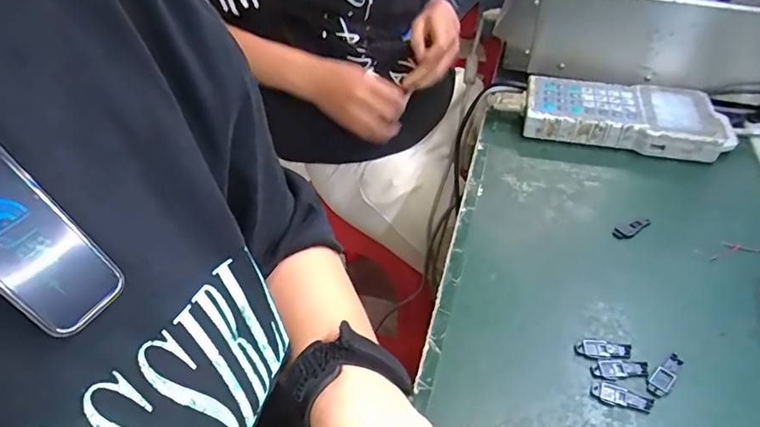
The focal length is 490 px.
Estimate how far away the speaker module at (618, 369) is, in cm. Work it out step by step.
Opposite edges: (589, 369), (648, 369)
Actual size ≈ 4.1 cm
Apparent size = 648 − 589 = 59 px
Depth = focal length × actual size / apparent size = 490 × 4.1 / 59 = 34.1 cm
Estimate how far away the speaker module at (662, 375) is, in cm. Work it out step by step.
Opposite edges: (681, 359), (651, 394)
Actual size ≈ 3.2 cm
Apparent size = √((681 − 651)² + (394 − 359)²) = 46 px
Depth = focal length × actual size / apparent size = 490 × 3.2 / 46 = 34.1 cm
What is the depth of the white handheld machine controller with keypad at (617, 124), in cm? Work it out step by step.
Opposite edges: (525, 110), (735, 135)
Actual size ≈ 23.6 cm
Apparent size = √((735 − 525)² + (135 − 110)²) = 211 px
Depth = focal length × actual size / apparent size = 490 × 23.6 / 211 = 54.8 cm
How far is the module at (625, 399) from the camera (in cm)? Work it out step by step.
Opposite edges: (590, 387), (651, 408)
Actual size ≈ 4.4 cm
Apparent size = √((651 − 590)² + (408 − 387)²) = 65 px
Depth = focal length × actual size / apparent size = 490 × 4.4 / 65 = 33.2 cm
